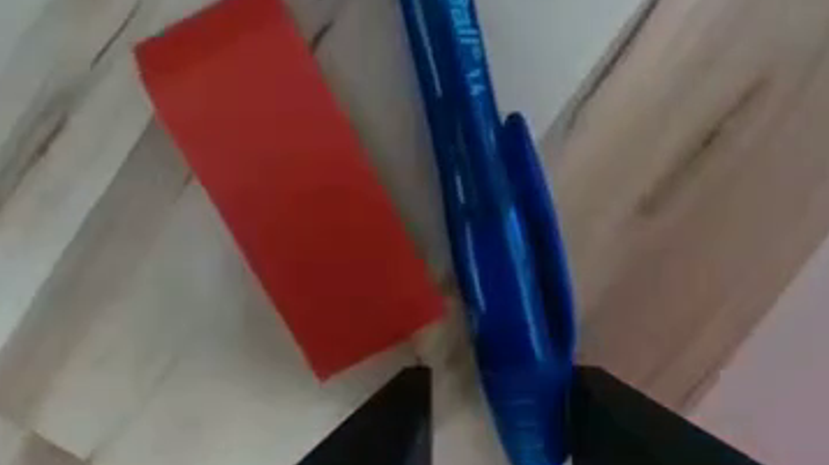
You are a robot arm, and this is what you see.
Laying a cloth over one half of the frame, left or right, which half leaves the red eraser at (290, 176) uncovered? Right.
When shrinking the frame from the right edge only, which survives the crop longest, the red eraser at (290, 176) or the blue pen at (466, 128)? The red eraser.
